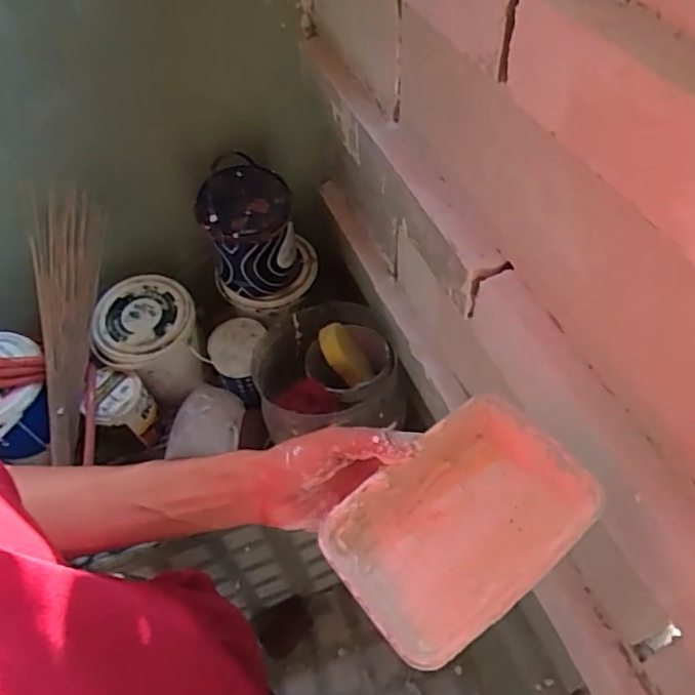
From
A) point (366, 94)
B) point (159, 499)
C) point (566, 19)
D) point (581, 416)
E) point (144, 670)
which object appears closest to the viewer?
point (144, 670)

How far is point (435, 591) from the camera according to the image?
1.350ft

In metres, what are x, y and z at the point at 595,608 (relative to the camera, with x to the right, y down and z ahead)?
(0.274, 0.288, 0.687)

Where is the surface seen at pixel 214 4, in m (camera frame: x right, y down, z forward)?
(-0.189, -0.488, 0.885)

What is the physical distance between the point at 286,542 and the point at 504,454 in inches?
32.55

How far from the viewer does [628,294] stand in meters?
0.471

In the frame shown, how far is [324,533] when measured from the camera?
0.411 metres

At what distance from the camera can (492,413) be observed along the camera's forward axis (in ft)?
1.533

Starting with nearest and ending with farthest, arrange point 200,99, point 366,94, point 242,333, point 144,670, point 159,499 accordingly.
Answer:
point 144,670, point 159,499, point 366,94, point 200,99, point 242,333

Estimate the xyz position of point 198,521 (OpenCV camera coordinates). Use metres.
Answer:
(-0.109, 0.127, 0.453)

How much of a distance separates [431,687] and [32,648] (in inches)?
50.50

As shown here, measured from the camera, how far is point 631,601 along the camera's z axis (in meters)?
0.670

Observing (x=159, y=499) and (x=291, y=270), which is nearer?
(x=159, y=499)

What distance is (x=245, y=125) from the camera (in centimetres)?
101.2

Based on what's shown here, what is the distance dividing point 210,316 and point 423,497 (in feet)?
3.058

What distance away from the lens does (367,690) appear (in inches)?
53.05

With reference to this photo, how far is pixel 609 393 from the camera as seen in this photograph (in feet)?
1.718

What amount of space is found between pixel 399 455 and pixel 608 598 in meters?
0.414

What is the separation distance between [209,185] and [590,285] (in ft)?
2.105

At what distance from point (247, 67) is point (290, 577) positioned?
1006 millimetres

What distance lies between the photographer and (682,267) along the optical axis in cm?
40.4

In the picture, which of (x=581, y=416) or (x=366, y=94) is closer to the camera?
(x=581, y=416)

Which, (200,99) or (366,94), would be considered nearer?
(366,94)
